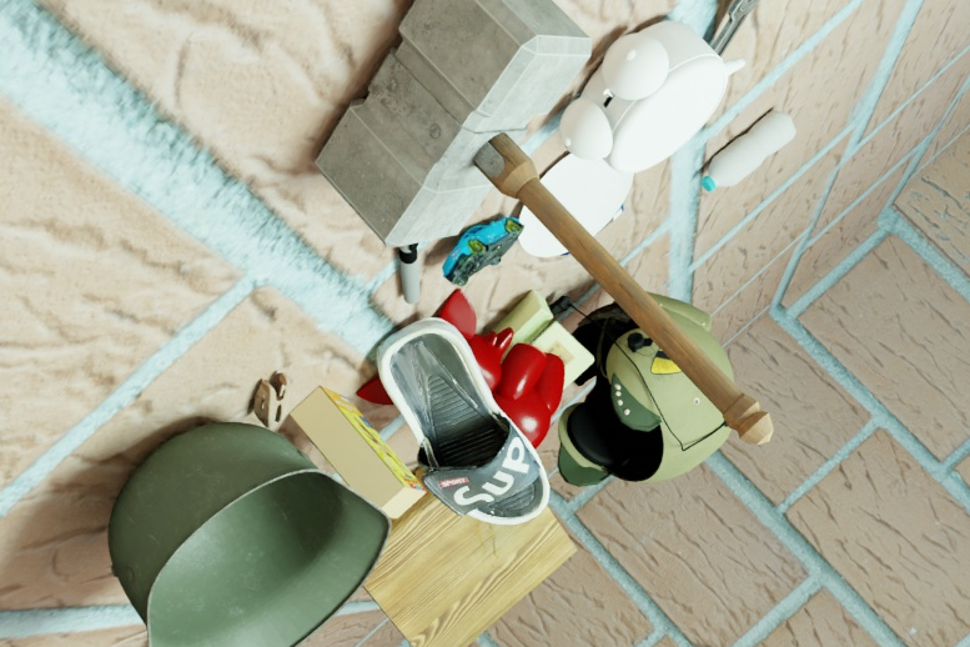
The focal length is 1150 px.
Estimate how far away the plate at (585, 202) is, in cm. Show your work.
Edge pixels: (603, 160), (543, 257)
Real size: about 10.8 cm
Apparent size = sqrt((603 - 543)^2 + (257 - 160)^2) = 114 px
Depth = focal length * real size / apparent size = 1150 * 10.8 / 114 = 108.9 cm
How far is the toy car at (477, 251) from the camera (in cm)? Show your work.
Edge pixels: (442, 273), (521, 222)
Real size: about 8.4 cm
Apparent size = sqrt((521 - 442)^2 + (273 - 222)^2) = 94 px
Depth = focal length * real size / apparent size = 1150 * 8.4 / 94 = 102.8 cm
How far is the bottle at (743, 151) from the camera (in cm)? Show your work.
Edge pixels: (703, 187), (790, 116)
Real size: about 14.0 cm
Apparent size = sqrt((790 - 703)^2 + (187 - 116)^2) = 112 px
Depth = focal length * real size / apparent size = 1150 * 14.0 / 112 = 143.8 cm
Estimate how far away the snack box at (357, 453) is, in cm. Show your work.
Edge pixels: (306, 396), (407, 511)
Real size: about 14.6 cm
Apparent size = sqrt((407 - 306)^2 + (511 - 396)^2) = 153 px
Depth = focal length * real size / apparent size = 1150 * 14.6 / 153 = 109.7 cm
